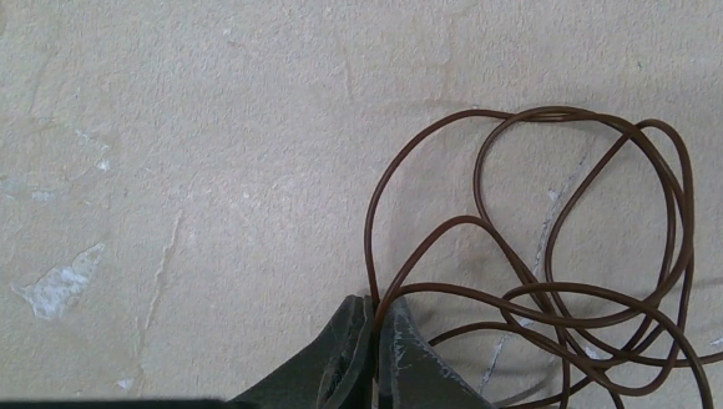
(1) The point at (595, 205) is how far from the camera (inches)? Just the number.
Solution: 5.6
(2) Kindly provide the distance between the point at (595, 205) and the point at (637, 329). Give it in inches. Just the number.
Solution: 1.4
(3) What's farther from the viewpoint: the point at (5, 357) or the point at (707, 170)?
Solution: point at (5, 357)
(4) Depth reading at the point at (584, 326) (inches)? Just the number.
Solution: 5.5
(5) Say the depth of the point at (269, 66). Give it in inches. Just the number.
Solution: 6.1
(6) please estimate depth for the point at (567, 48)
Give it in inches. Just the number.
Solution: 5.6
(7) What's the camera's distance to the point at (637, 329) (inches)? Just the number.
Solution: 5.5
